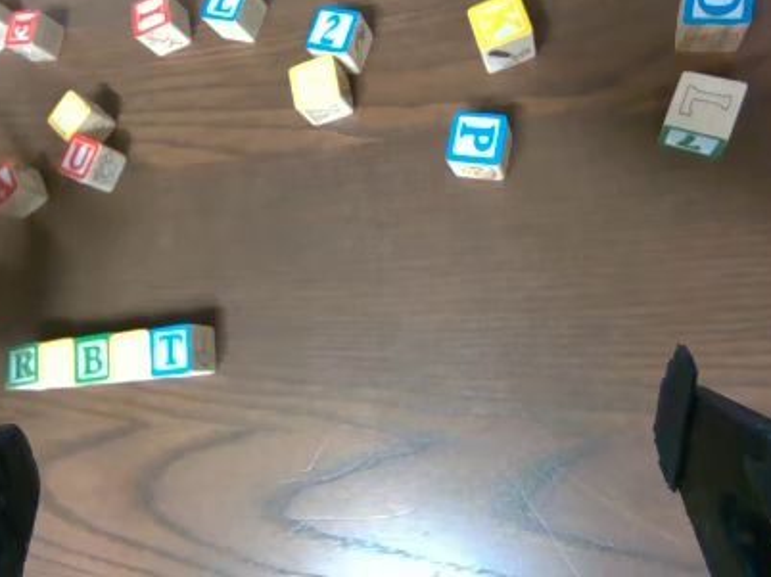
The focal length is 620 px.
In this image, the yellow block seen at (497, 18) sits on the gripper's right.
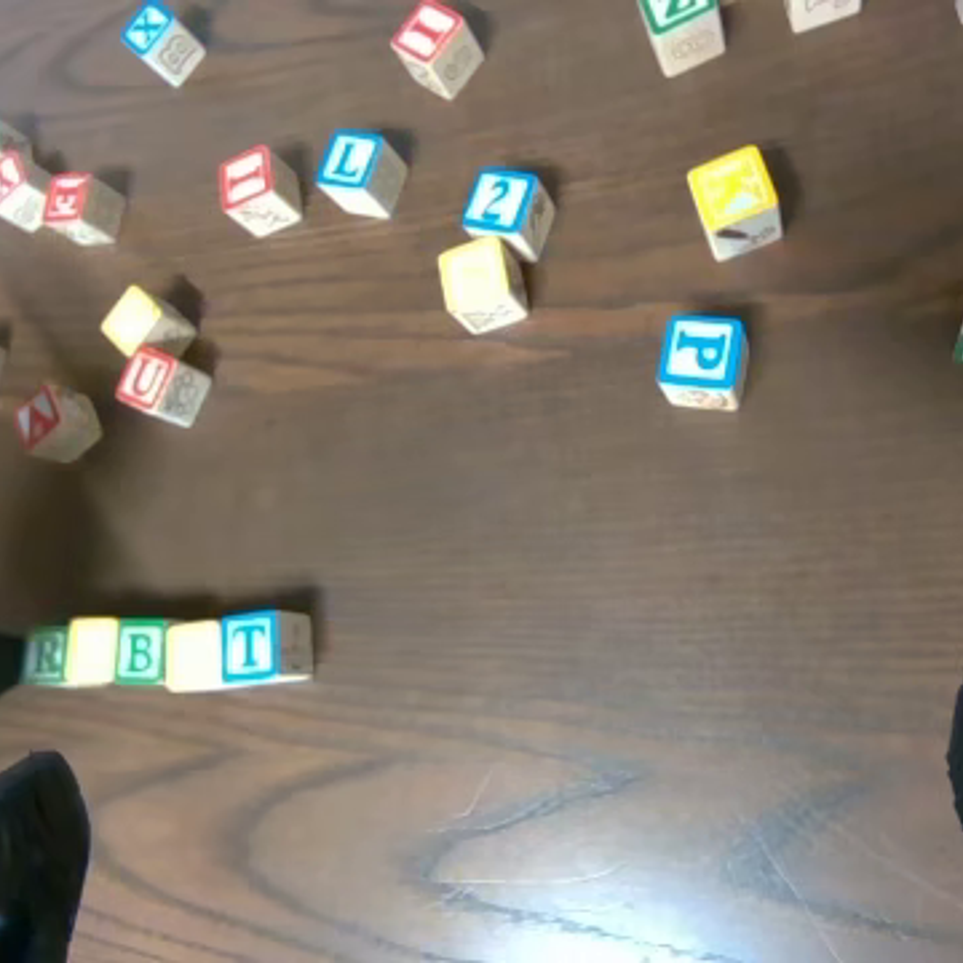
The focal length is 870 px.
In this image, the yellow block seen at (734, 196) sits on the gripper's right.
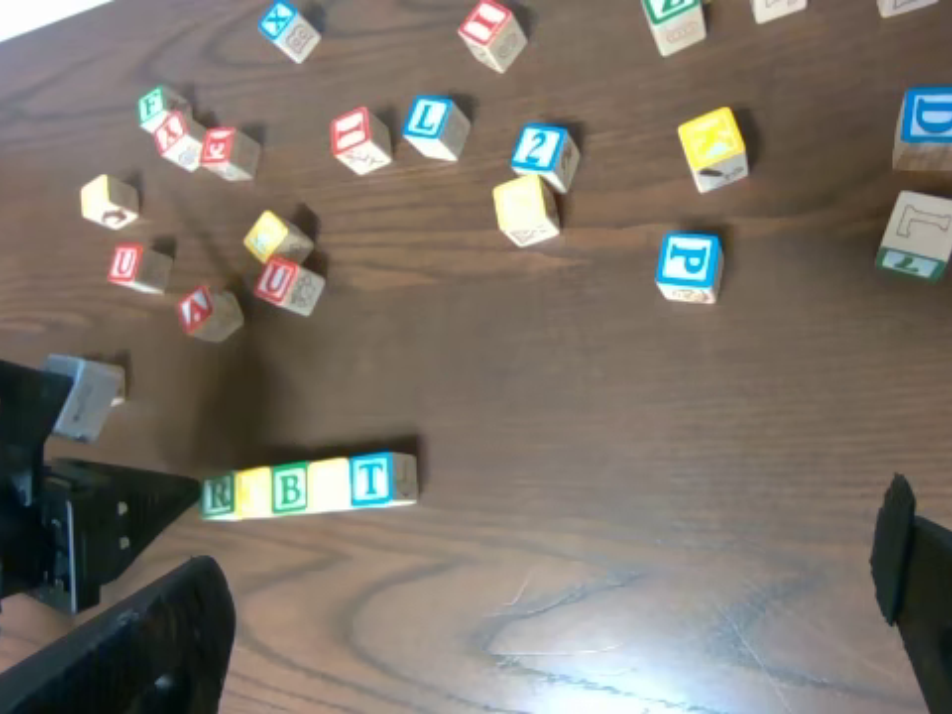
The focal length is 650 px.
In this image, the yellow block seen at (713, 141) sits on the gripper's right.
